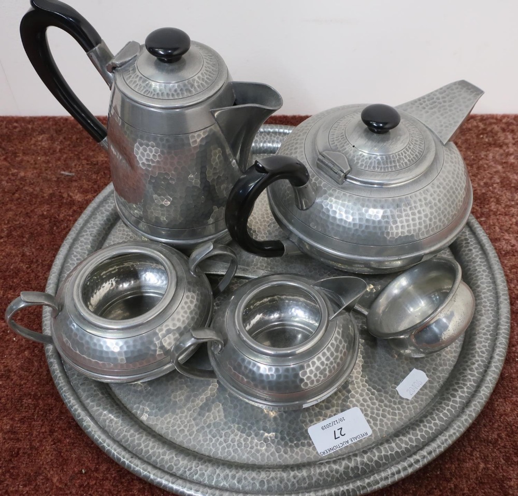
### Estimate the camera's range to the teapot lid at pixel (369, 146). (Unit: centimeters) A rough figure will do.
About 64 centimetres.

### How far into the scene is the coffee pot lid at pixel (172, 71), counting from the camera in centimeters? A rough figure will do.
About 62 centimetres.

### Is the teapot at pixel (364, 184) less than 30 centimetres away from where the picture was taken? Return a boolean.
False

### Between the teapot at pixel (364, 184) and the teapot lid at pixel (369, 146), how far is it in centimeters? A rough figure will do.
About 3 centimetres.

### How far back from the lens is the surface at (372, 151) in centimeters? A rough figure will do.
About 64 centimetres.

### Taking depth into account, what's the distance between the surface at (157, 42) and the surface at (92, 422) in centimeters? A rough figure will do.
About 31 centimetres.

